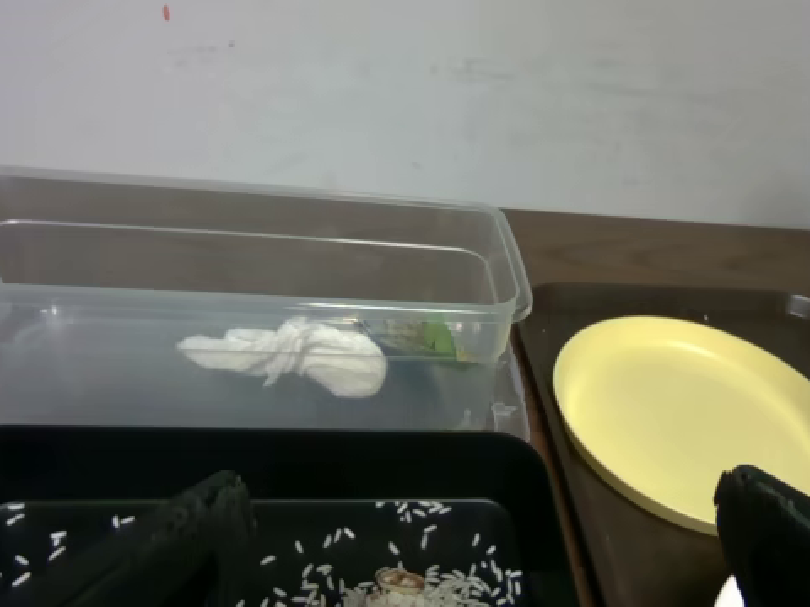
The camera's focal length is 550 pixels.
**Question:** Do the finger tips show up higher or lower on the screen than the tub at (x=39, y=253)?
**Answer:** The finger tips are lower in the picture.

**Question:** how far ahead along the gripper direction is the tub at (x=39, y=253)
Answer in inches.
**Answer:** Estimated 9.7 in.

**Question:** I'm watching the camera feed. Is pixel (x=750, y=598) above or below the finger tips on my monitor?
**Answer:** In the photo, pixel (x=750, y=598) is below the finger tips.

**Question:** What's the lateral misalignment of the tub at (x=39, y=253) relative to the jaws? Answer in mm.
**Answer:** It comes to 277 mm left.

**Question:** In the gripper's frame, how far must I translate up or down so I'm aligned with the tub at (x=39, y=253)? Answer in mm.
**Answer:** It's 49 mm down in the gripper's frame.

